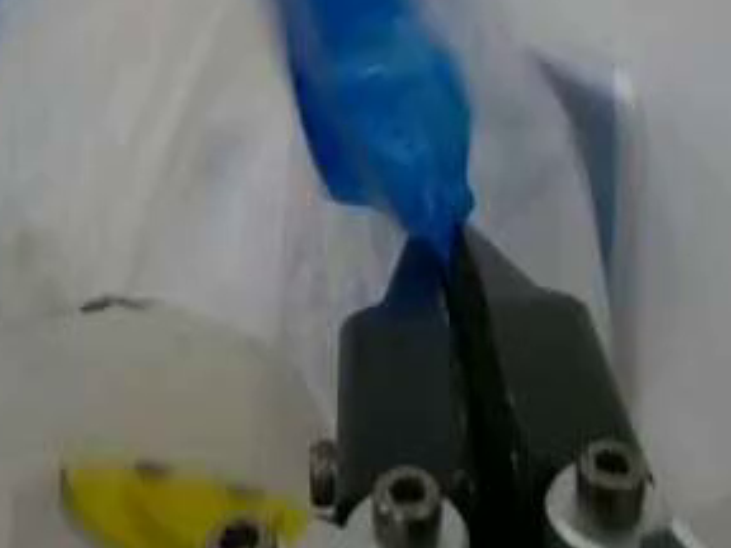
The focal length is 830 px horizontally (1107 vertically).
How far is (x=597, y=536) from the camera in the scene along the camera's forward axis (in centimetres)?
8.6

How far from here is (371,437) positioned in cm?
9.7

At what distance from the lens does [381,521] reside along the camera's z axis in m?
0.085

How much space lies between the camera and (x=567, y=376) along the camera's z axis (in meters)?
0.106

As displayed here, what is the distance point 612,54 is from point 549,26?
36 mm

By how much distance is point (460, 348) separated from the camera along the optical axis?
117 mm

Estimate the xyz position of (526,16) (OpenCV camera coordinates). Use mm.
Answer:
(88, -106, 450)

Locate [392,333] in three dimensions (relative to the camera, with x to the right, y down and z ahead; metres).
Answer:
(0.004, 0.006, 0.114)

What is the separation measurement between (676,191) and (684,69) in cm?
4.7

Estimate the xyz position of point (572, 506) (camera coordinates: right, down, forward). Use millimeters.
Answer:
(22, 19, 89)

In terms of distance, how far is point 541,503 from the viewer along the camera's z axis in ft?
0.305

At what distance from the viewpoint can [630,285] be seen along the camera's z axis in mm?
431

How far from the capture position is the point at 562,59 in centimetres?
44.5

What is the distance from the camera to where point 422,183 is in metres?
0.128
